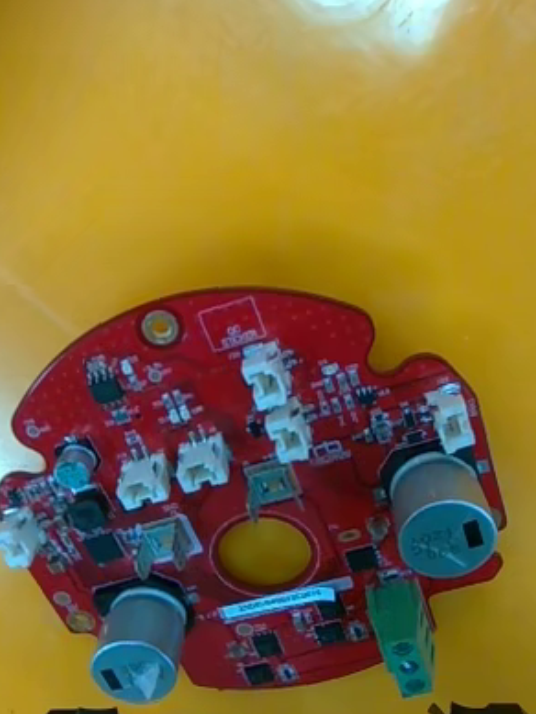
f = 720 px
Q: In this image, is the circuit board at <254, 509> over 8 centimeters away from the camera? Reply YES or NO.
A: YES.
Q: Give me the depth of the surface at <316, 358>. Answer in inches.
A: 4.7 inches.
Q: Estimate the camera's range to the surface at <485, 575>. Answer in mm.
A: 138 millimeters.
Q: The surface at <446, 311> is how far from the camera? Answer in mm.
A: 128 millimeters.
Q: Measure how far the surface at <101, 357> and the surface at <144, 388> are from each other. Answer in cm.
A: 0.9 centimeters.
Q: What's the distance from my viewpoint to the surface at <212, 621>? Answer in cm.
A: 14.6 centimeters.
